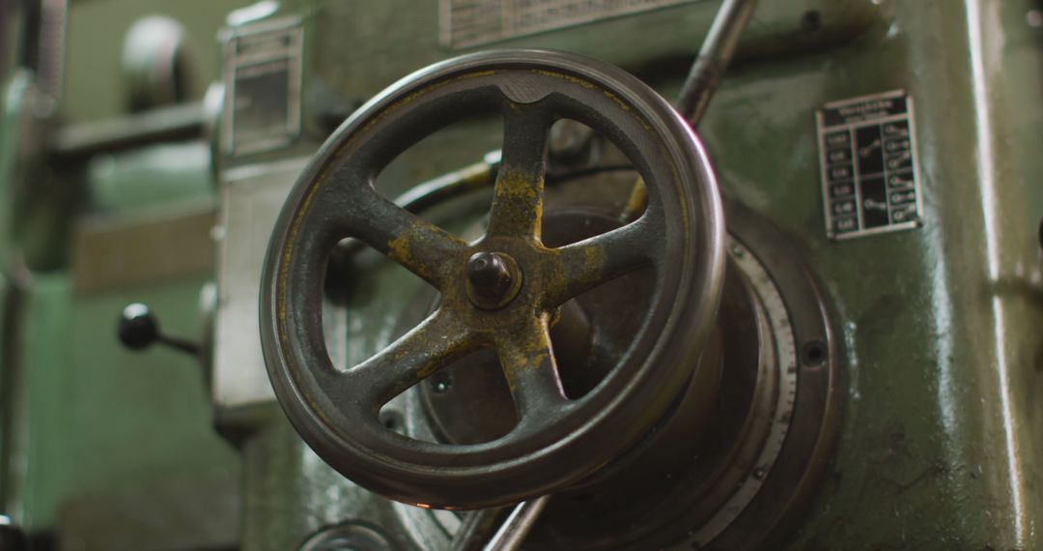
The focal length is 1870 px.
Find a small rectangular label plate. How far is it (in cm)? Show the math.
Position in the image: (869, 165)
Opposite edges: (868, 96), (871, 234)
Size in pixels = sqrt((871 - 868)**2 + (234 - 96)**2) = 138 px
Physical size ~ 8.0 cm
Distance = focal length * physical size / size in pixels = 1870 * 8.0 / 138 = 108.4 cm
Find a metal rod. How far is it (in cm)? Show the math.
Position in the image: (129, 131)
Opposite edges: (51, 147), (205, 116)
Size in pixels = sqrt((205 - 51)**2 + (147 - 116)**2) = 157 px
Physical size ~ 13.7 cm
Distance = focal length * physical size / size in pixels = 1870 * 13.7 / 157 = 163.2 cm
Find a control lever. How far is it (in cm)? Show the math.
Position in the image: (148, 331)
Opposite edges: (120, 318), (198, 354)
Size in pixels = sqrt((198 - 120)**2 + (354 - 318)**2) = 86 px
Physical size ~ 5.9 cm
Distance = focal length * physical size / size in pixels = 1870 * 5.9 / 86 = 128.3 cm
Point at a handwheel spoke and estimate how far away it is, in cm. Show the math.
Position in the image: (408, 360)
Opposite edges: (343, 396), (466, 328)
Size in pixels = sqrt((466 - 343)**2 + (396 - 328)**2) = 141 px
Physical size ~ 7.2 cm
Distance = focal length * physical size / size in pixels = 1870 * 7.2 / 141 = 95.5 cm
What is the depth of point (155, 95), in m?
1.646
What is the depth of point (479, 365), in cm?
103.8
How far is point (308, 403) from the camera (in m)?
0.950
